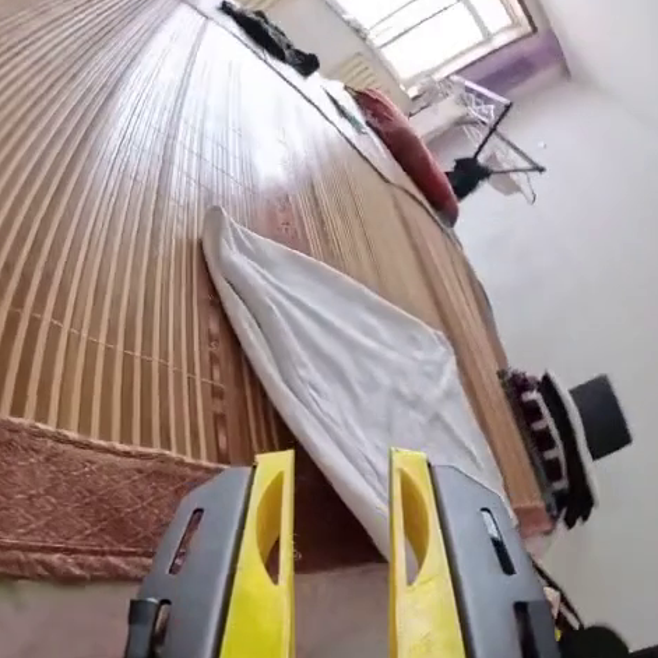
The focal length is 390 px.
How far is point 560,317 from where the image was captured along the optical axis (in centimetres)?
323.9

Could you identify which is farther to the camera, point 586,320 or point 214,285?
point 586,320

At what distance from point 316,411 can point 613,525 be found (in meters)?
3.312

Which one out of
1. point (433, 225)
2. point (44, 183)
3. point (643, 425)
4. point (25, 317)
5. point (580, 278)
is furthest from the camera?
point (580, 278)

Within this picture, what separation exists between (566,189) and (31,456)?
14.843 ft

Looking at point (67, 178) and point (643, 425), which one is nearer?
point (67, 178)

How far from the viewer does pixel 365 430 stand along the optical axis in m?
0.441

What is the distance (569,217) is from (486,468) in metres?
3.661

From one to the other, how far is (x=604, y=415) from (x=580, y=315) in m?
1.245

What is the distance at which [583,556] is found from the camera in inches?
93.90

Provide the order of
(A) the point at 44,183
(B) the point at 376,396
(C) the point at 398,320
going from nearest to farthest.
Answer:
(A) the point at 44,183 → (B) the point at 376,396 → (C) the point at 398,320

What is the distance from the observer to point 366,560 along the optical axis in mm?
326

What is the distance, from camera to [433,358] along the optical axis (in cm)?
83.8

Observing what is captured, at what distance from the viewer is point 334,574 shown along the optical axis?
0.292 metres

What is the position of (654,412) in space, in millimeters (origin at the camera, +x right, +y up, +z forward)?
(2602, -470, 2486)

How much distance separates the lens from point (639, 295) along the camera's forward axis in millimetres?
2856

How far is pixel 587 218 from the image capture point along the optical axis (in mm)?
3363

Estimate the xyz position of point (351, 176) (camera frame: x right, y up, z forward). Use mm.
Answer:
(58, 420, 1079)

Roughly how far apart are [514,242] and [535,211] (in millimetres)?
415

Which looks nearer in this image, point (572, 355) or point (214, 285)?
point (214, 285)

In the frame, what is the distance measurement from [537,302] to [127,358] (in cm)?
377.9

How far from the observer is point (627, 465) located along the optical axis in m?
2.476

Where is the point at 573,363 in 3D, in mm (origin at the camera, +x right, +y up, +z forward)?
(2084, -182, 3034)
